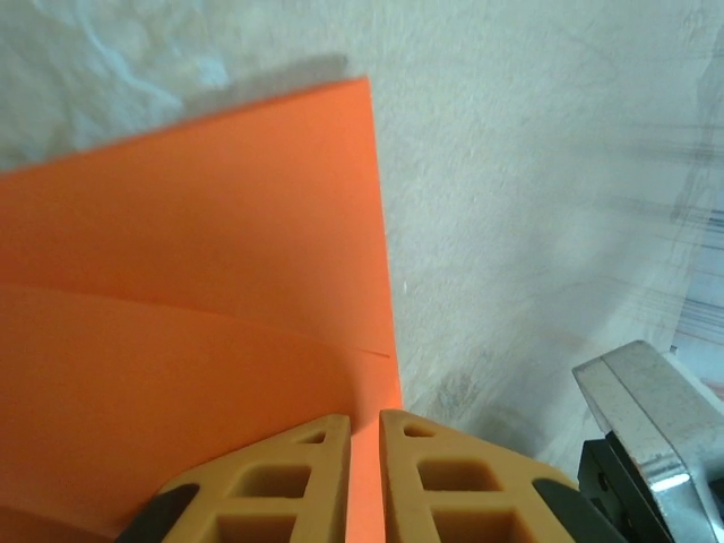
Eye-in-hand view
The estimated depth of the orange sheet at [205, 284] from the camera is 2.4 inches.
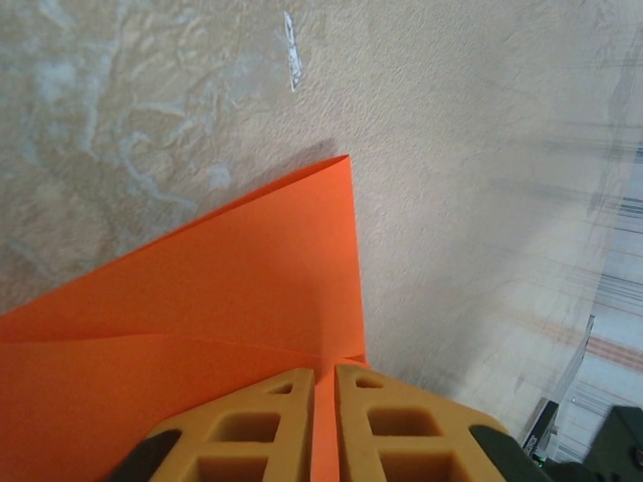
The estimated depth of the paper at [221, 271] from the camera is 2.6 inches.
